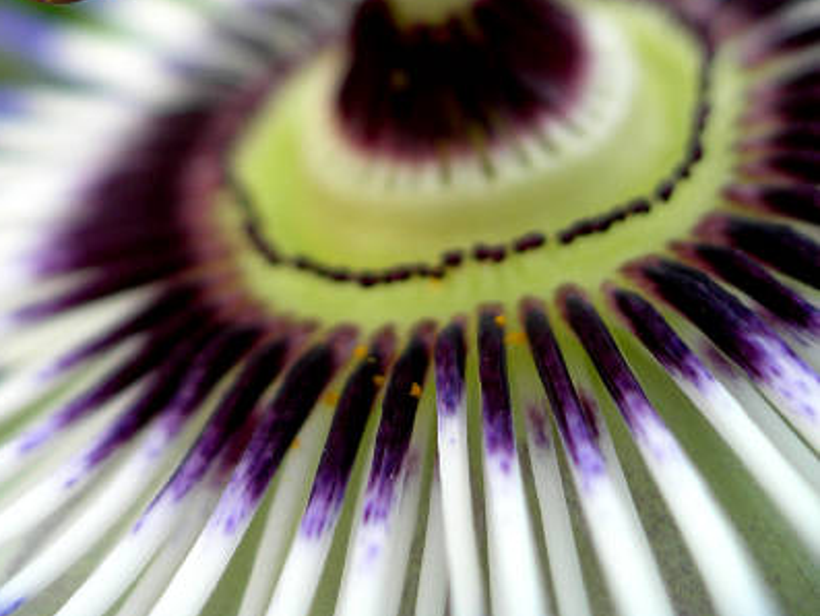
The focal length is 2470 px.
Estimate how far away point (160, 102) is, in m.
0.10
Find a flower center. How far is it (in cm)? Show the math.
Location: (482, 160)
Edge pixels: (222, 222), (738, 94)
Apparent size = √((738 - 222)² + (222 - 94)²) = 532 px
Real size ≈ 1.7 cm
Distance from the camera = focal length · real size / apparent size = 2470 · 1.7 / 532 = 7.9 cm
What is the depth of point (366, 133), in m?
0.08
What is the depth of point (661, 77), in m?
0.09
